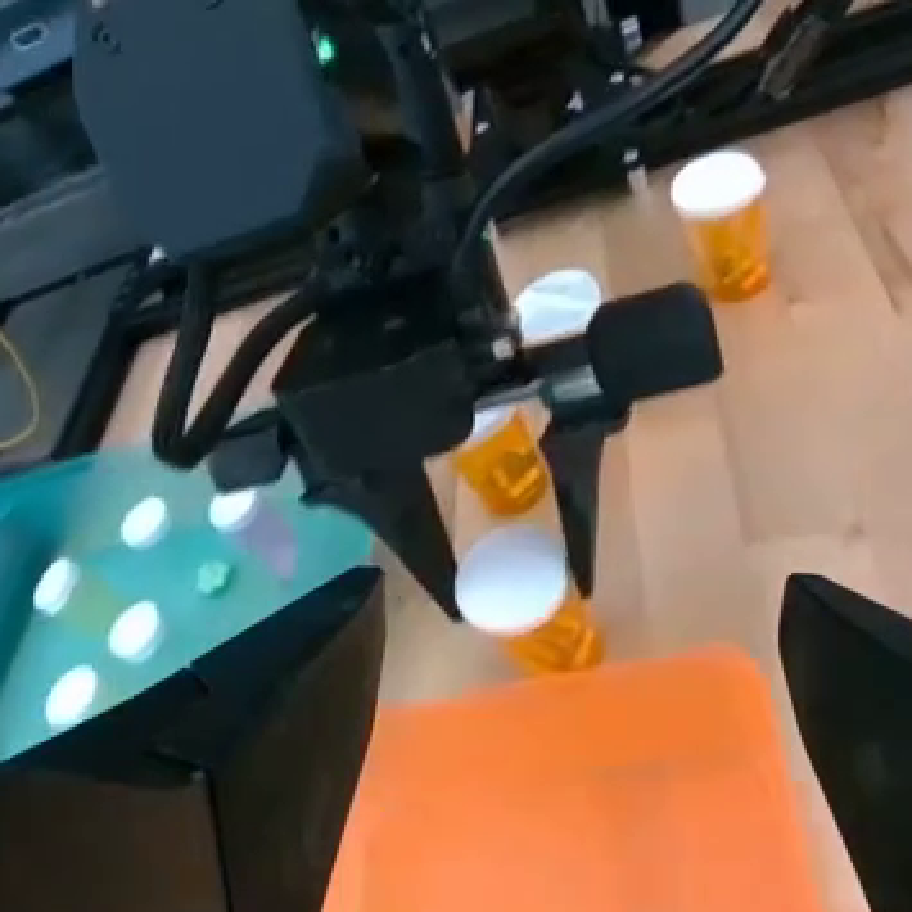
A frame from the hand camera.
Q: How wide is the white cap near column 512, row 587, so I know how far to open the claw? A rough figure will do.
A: 43 mm
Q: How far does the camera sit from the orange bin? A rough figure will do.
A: 332 mm
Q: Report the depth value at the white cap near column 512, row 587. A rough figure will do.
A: 310 mm
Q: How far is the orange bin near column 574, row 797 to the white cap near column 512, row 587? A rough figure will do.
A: 93 mm
